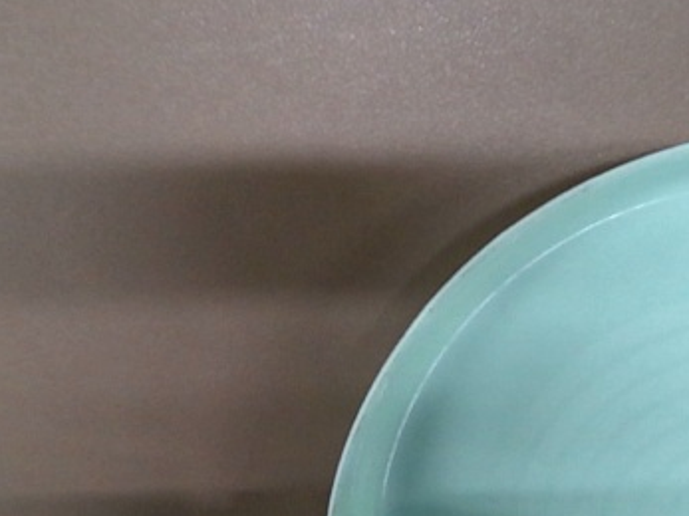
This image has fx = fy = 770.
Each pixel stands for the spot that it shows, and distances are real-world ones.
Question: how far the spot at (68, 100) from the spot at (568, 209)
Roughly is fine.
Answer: 11 centimeters

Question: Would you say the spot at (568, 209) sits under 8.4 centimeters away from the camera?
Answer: no

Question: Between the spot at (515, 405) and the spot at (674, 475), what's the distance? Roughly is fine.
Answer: 4 centimeters

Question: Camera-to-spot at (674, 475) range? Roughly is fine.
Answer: 17 centimeters

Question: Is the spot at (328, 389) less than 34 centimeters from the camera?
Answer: yes

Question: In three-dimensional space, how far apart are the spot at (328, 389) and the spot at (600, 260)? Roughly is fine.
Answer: 7 centimeters

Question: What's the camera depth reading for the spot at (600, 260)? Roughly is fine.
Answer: 16 centimeters

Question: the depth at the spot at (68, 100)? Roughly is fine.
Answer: 17 centimeters

